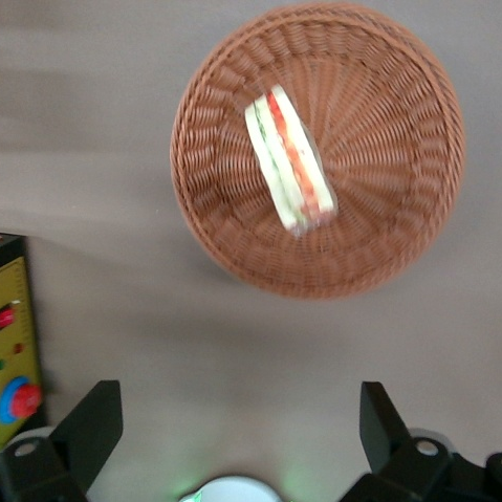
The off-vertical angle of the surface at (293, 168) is 48 deg.
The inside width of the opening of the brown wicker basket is 27.8 centimetres.
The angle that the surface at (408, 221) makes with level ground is 53 deg.
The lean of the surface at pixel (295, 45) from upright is 35 deg.
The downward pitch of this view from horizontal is 69 deg.
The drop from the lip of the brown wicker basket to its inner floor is 4.7 centimetres.
